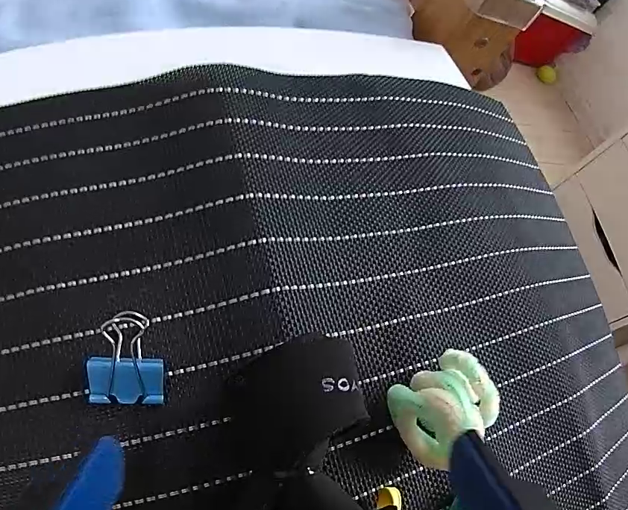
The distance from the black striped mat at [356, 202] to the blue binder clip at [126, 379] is 12.4 centimetres.
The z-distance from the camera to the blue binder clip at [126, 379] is 13.5 centimetres.
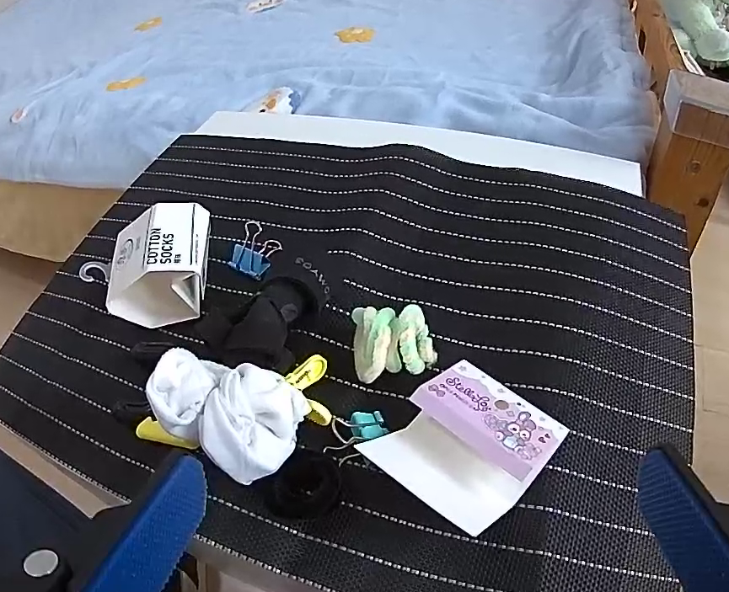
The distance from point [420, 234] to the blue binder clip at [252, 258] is 10.6 centimetres.
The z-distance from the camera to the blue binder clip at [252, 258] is 31.7 centimetres.
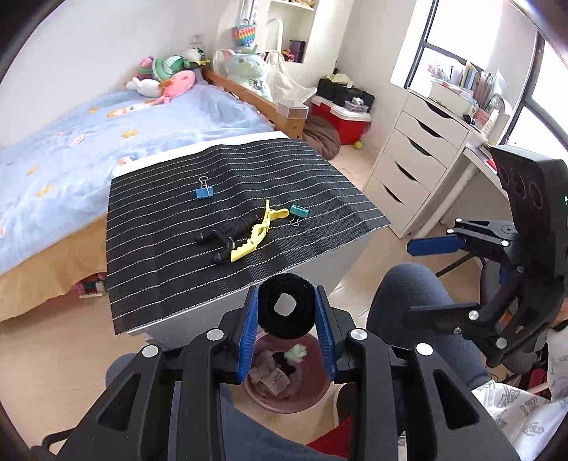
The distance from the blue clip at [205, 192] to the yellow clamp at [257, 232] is 11.5 centimetres.
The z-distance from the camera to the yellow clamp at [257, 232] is 26.5 centimetres.
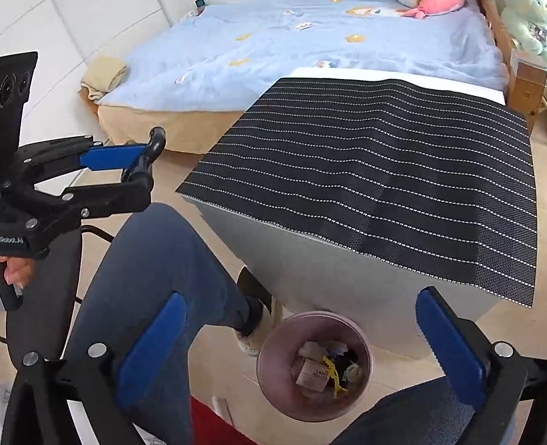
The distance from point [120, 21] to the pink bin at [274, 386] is 250.2 centimetres.
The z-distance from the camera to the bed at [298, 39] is 80.1 centimetres.
